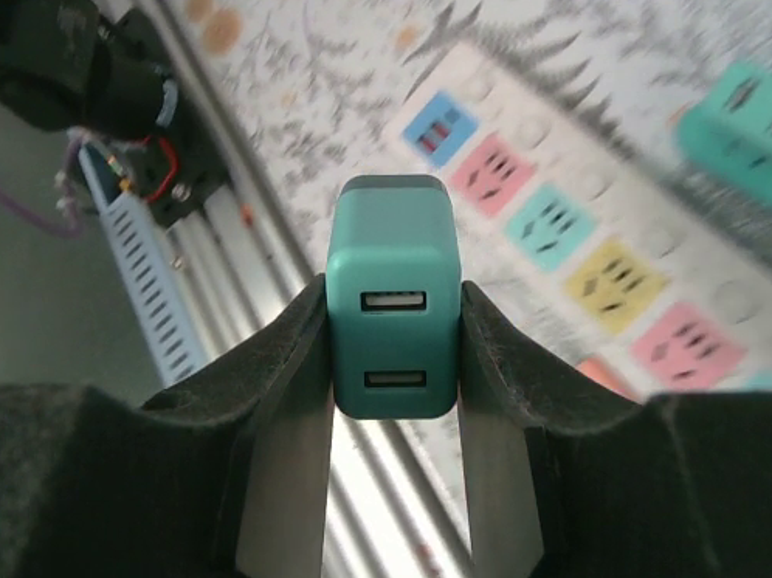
Prompt: Not the length, the width: how wide is the teal plug? Give it in cm.
Response: 2.5 centimetres.

Prompt: How long is it, the teal plug? Give it in cm.
Response: 5.3 centimetres.

Prompt: From where this photo was taken, how far away is the teal plug? Give it in cm.
Response: 11.8 centimetres.

Prompt: Estimate the true distance between the teal plug at (x=391, y=299) and the white power strip at (x=588, y=254). Give it in cm.
Response: 19.7 centimetres.

